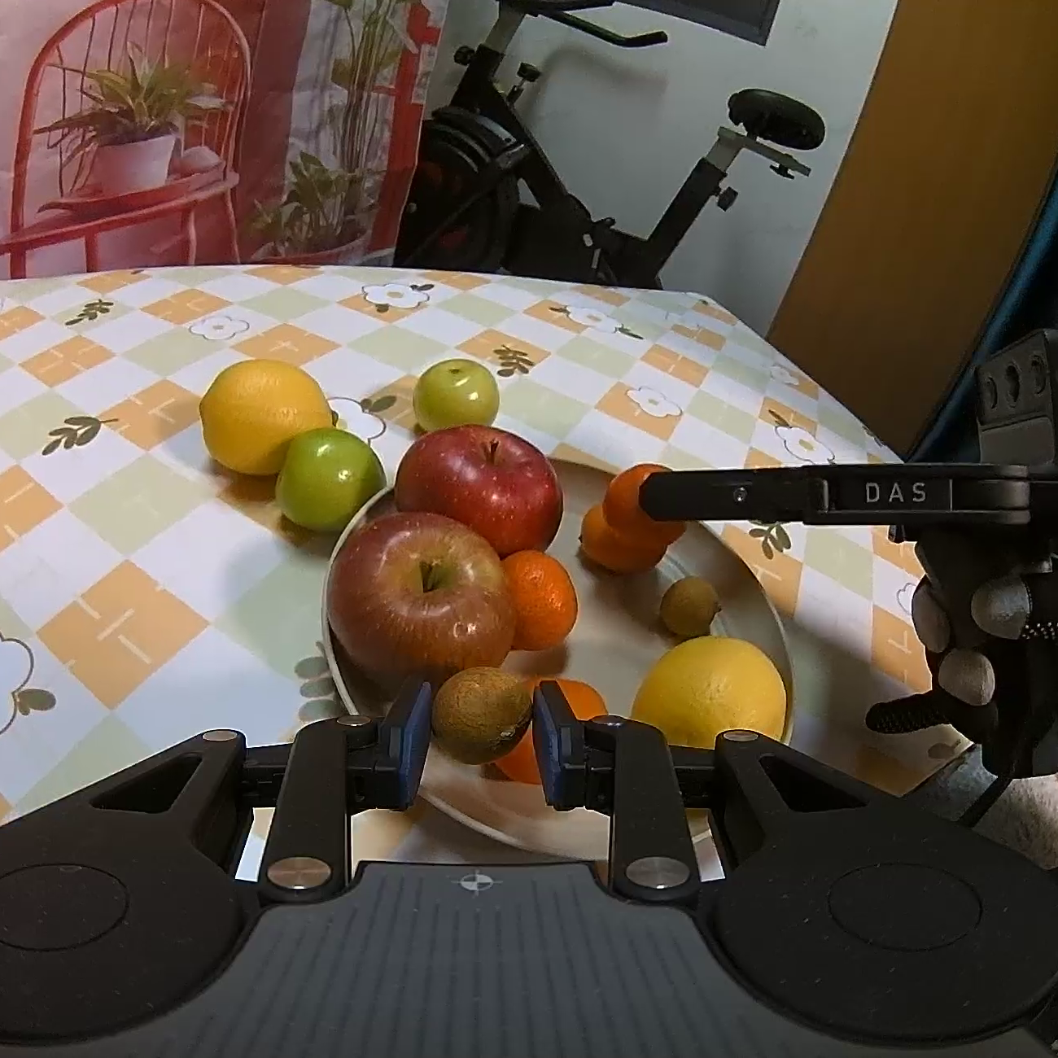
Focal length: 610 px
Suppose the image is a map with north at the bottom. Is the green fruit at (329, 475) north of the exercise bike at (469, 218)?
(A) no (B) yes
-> B
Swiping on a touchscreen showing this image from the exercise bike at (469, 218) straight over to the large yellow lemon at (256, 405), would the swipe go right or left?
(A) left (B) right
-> A
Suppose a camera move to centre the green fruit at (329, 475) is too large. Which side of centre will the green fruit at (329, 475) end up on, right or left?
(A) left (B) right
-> B
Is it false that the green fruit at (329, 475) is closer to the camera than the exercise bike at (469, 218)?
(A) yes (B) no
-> B
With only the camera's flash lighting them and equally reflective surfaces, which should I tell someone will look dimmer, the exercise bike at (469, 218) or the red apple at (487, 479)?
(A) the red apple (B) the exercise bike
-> B
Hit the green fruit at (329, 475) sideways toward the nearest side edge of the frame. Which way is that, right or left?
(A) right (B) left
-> B
